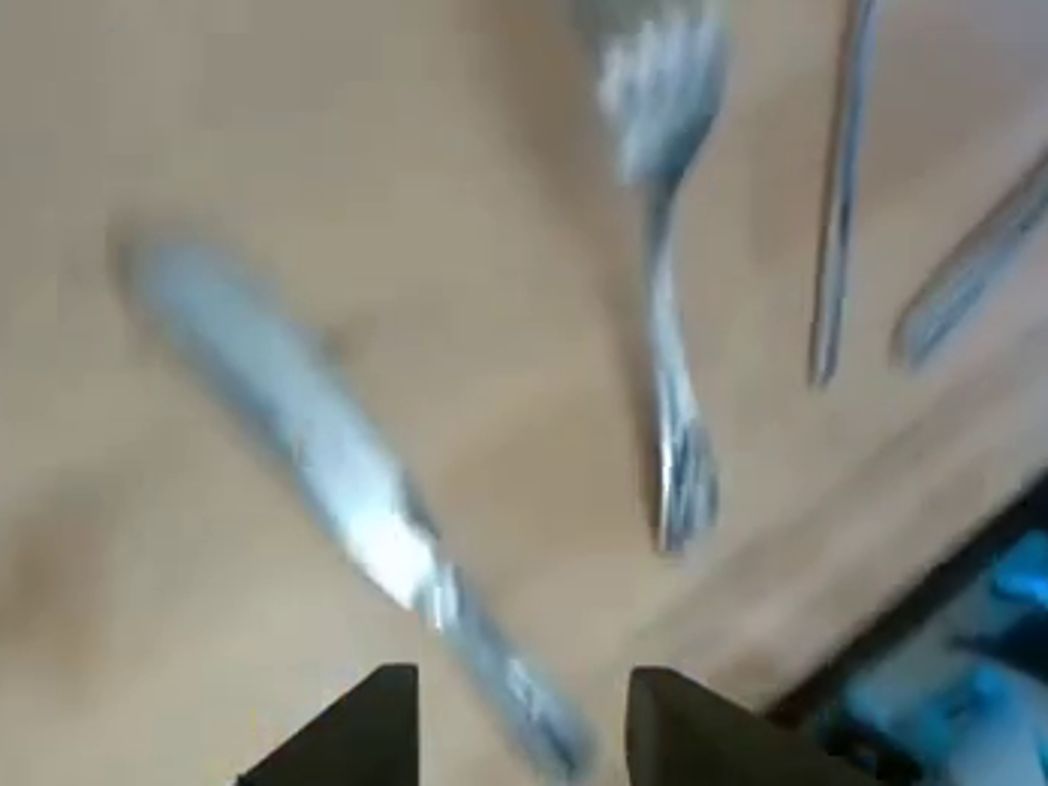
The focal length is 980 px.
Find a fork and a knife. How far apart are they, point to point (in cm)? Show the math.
Fork: at (667, 287), depth ≈ 24.1 cm
Knife: at (335, 498), depth ≈ 21.0 cm
Gap in the image plane ≈ 9.6 cm
Depth gap = 24.1 - 21.0 = 3.1 cm
Distance = √(gap in the image plane² + depth gap²) = √(9.6² + 3.1²) = 10.1 cm
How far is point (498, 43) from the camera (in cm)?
18.6
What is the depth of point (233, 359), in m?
0.182
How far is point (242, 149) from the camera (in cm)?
16.7
